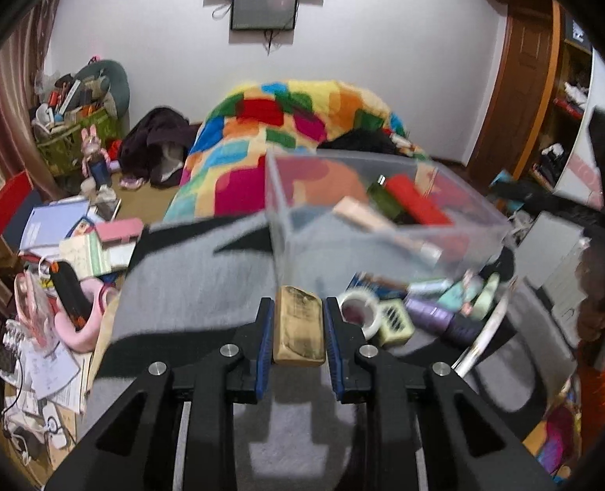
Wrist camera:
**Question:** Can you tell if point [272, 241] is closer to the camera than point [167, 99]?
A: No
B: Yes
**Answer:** B

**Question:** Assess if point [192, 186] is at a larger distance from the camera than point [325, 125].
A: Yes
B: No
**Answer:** B

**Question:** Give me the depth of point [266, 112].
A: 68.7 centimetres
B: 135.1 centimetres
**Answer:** A

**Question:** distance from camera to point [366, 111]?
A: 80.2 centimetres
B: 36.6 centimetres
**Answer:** A

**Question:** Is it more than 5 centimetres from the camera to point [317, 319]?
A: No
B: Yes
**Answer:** B

